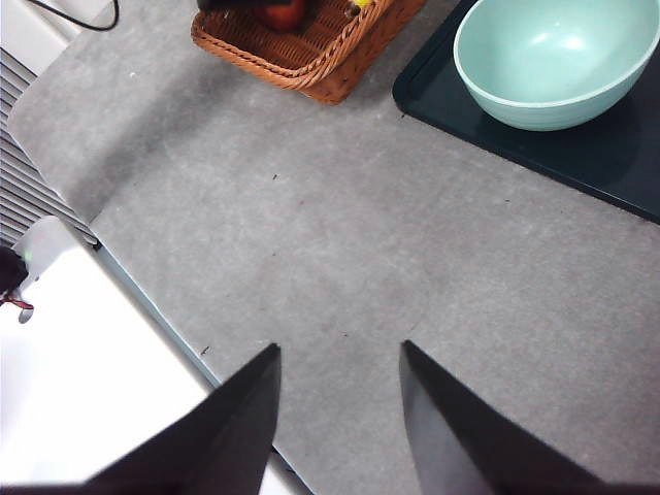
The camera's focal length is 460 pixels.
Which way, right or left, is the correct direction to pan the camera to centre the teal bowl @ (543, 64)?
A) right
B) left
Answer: A) right
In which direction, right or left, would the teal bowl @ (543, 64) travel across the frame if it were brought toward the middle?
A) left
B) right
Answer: A) left
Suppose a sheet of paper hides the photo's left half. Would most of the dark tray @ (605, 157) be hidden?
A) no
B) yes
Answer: A) no
